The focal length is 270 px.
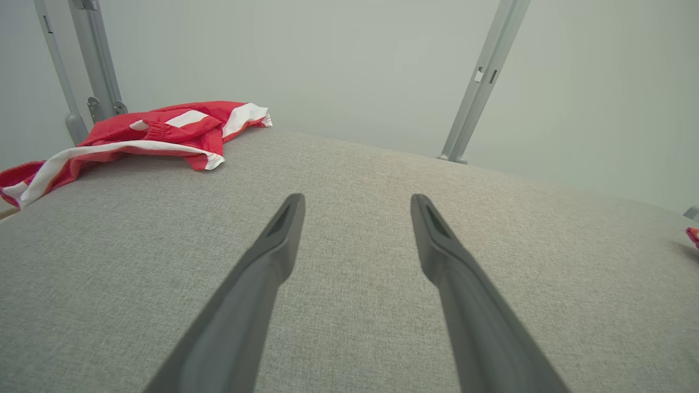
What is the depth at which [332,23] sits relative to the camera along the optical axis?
0.612 metres

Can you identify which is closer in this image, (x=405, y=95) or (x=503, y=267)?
(x=503, y=267)

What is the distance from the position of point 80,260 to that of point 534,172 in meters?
1.008

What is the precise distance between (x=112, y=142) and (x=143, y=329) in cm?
22.0

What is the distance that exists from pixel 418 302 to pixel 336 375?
0.276 ft

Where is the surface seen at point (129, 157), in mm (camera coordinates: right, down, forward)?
(-261, -37, 306)

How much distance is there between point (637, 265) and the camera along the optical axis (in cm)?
30.7

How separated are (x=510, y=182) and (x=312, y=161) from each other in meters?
0.328

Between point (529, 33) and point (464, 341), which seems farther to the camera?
point (529, 33)

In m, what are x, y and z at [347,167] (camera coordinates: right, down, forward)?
(-0.002, -0.029, 0.366)

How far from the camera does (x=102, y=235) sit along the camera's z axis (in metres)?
0.212

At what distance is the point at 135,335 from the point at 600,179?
3.802ft

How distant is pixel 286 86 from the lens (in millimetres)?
690

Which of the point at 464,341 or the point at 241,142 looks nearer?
the point at 464,341

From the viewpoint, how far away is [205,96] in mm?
703

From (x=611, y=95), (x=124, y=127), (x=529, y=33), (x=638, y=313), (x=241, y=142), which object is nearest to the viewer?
(x=638, y=313)

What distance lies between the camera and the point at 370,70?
0.667 metres

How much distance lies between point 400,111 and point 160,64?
63.5 centimetres

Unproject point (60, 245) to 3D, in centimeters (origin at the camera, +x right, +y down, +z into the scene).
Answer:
(-23.0, 4.6, 19.9)

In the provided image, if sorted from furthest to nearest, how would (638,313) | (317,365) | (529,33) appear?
(529,33) > (638,313) > (317,365)

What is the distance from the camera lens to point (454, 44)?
635 millimetres

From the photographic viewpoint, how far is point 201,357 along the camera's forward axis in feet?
0.179

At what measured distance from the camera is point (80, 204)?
236 millimetres
